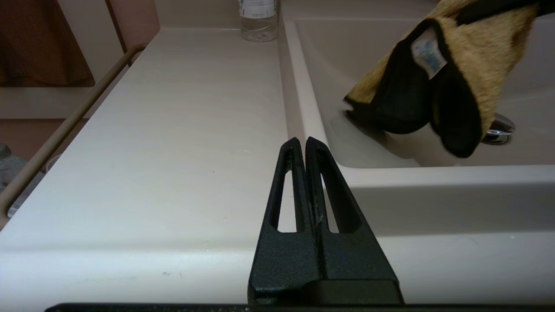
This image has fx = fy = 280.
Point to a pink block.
I can't see the pink block here.
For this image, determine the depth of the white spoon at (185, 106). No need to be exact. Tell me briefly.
I'd need a view that shows the white spoon, and this one doesn't.
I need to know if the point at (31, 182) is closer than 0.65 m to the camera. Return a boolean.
true
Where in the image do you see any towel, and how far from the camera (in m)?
(472, 56), 0.22 m
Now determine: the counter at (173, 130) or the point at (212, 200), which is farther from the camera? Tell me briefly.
The counter at (173, 130) is deeper.
